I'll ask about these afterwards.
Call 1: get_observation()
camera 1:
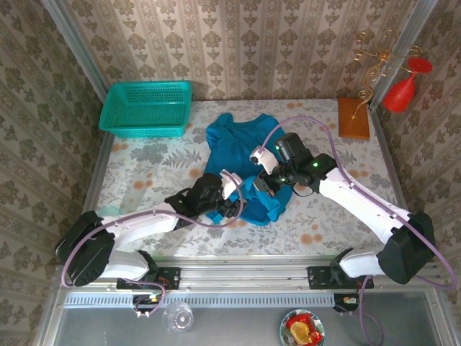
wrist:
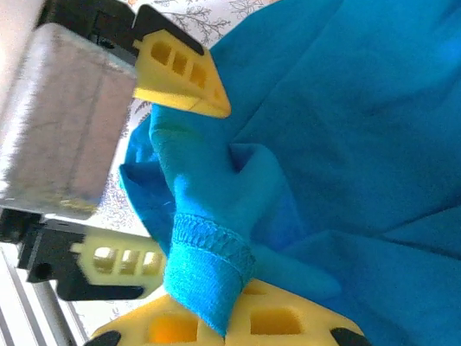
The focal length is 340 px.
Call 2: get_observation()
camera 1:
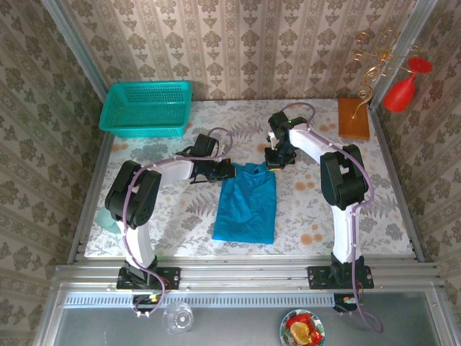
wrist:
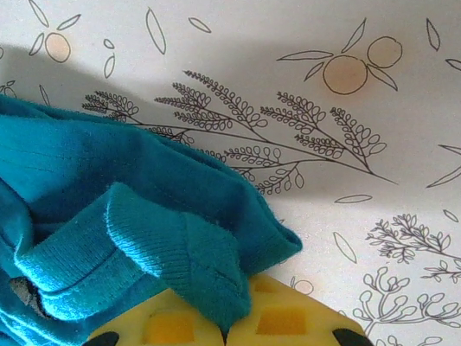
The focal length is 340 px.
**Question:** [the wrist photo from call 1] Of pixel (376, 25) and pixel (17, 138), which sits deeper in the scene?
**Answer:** Checking pixel (376, 25) against pixel (17, 138), the farther from the camera turns out to be pixel (376, 25).

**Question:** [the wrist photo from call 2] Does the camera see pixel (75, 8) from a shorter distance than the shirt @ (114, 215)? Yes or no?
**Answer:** No.

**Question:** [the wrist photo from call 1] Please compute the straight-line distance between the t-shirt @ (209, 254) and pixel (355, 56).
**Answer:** The vector from the t-shirt @ (209, 254) to pixel (355, 56) has a length of 24.9 centimeters.

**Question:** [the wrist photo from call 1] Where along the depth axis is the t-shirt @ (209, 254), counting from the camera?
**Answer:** The t-shirt @ (209, 254) has a depth from the camera of 7.2 centimeters.

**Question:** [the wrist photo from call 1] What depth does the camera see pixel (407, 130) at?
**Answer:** Pixel (407, 130) has a depth from the camera of 24.8 centimeters.

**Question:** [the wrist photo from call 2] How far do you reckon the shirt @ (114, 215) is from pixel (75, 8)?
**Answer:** Pixel (75, 8) lies at a distance from the shirt @ (114, 215) of about 6.8 centimeters.

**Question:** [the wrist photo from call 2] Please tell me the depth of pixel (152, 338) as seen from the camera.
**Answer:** The z-distance from the camera to pixel (152, 338) is 6.9 centimeters.

